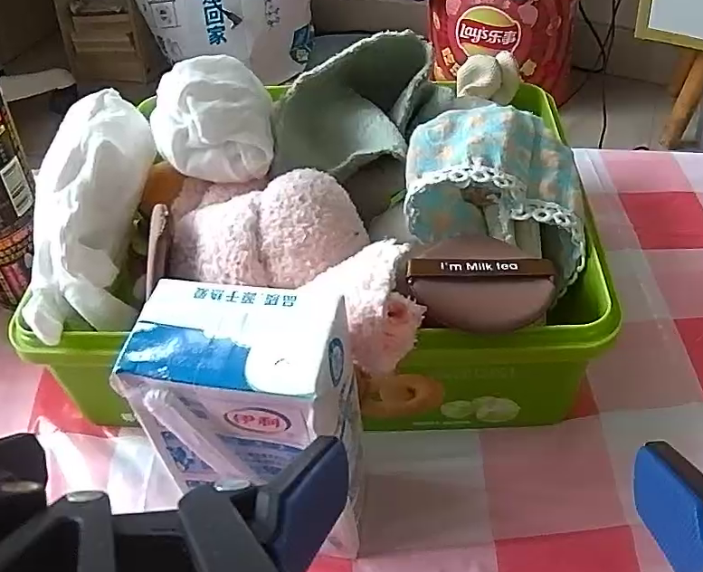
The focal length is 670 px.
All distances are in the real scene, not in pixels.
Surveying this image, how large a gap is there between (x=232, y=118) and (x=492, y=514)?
0.602ft

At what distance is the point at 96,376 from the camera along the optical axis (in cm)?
27.1

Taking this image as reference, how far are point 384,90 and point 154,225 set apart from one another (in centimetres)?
14.3

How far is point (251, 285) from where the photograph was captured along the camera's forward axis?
0.237 metres

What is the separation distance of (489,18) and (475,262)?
81.5cm

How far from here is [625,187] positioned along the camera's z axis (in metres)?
0.398

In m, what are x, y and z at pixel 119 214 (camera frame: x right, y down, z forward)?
(-0.099, -0.030, 0.274)

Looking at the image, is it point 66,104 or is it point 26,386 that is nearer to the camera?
point 26,386

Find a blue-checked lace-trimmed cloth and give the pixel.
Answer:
[493,180]

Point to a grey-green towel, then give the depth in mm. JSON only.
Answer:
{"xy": [353, 112], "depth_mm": 313}

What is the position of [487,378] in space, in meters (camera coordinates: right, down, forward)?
(0.052, 0.036, 0.256)

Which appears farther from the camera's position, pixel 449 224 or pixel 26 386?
pixel 26 386

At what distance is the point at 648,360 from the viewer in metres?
0.297

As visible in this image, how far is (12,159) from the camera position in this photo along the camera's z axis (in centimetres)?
32.8

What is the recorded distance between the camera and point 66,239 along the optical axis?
251mm

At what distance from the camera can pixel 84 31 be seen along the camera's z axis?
1266mm

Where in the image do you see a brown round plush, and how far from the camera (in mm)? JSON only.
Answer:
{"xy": [484, 289], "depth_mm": 238}

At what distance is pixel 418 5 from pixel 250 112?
3.523ft

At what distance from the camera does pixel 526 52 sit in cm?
97.4

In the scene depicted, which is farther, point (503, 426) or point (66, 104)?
point (66, 104)
